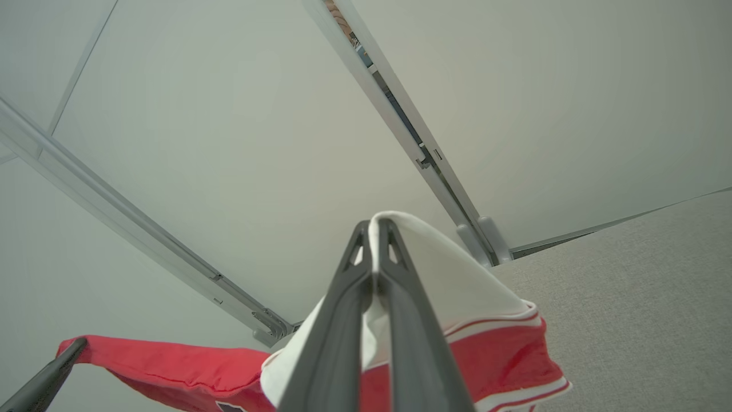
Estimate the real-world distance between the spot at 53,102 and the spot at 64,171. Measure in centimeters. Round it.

20 cm

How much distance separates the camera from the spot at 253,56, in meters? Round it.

0.57 m

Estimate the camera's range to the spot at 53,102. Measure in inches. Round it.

27 in

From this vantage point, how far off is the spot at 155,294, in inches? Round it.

37 in

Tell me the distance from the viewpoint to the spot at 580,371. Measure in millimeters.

328 mm

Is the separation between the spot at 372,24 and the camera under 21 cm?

no

